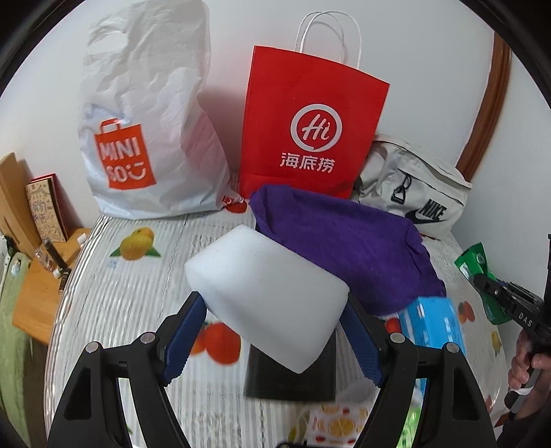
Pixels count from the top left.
Need depth of point [389, 288] from the camera. ~0.301 m
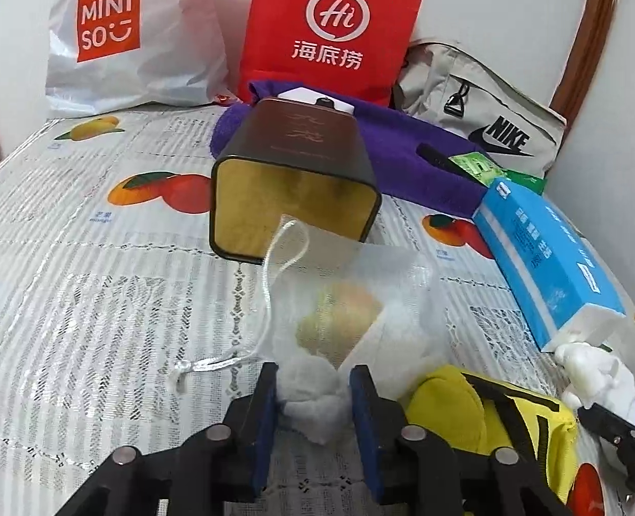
Need depth of point [156, 300] from the camera. ~0.138 m
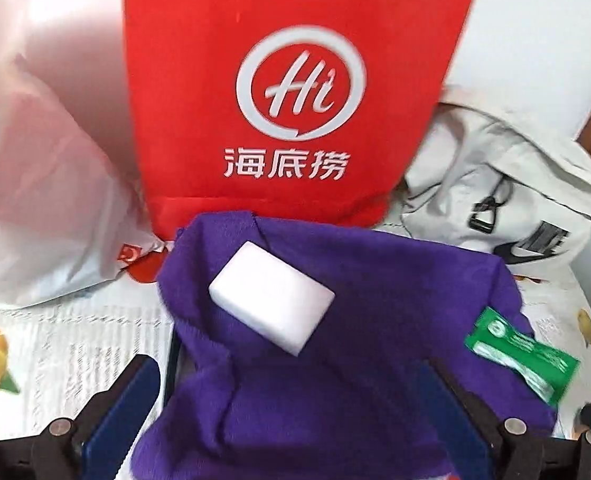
Need depth of point [397, 12] from the camera. ~0.164 m
